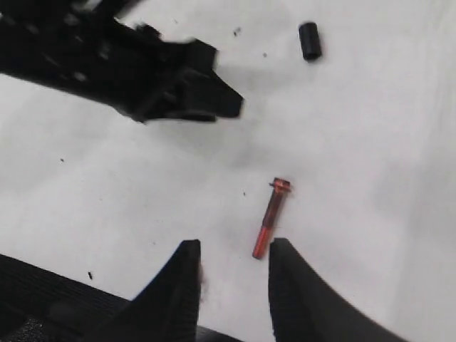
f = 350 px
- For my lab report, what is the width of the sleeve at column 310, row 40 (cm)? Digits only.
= 1.7
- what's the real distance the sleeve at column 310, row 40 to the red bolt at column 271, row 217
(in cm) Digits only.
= 16.1
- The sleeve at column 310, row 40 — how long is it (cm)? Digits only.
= 3.5
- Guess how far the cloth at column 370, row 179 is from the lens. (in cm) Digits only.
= 28.8
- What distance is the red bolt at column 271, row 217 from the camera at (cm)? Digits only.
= 30.3
